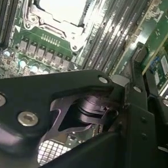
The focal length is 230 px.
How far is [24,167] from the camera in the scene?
0.073 meters

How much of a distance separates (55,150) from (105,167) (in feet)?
0.746

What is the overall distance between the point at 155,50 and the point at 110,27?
0.323 feet

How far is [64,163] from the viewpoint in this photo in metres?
0.070

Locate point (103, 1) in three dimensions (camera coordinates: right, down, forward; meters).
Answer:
(0.021, -0.085, 0.232)

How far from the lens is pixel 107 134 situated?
0.088 meters

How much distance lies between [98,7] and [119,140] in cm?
18.2

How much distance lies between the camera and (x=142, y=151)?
0.075 metres

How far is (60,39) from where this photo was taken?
265 mm

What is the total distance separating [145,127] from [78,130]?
0.037 m

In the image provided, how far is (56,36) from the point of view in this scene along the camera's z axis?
10.39 inches

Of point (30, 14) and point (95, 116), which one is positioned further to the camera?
point (30, 14)

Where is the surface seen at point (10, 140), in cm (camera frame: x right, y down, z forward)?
(-2.2, 1.7, 7.2)

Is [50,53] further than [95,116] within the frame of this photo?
Yes

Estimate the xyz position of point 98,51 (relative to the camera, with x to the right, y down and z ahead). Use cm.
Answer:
(1.8, -3.7, 26.2)

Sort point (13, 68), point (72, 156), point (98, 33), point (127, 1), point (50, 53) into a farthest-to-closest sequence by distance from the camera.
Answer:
point (13, 68), point (50, 53), point (98, 33), point (127, 1), point (72, 156)

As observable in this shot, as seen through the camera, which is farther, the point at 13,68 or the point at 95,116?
the point at 13,68

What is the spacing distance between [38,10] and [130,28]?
9.9 centimetres

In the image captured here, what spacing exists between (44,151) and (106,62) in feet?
0.429

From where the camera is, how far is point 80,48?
26.5cm

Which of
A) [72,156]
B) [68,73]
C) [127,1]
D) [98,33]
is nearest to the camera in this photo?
[72,156]

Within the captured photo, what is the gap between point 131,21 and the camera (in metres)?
0.237

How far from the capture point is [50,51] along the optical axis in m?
0.273
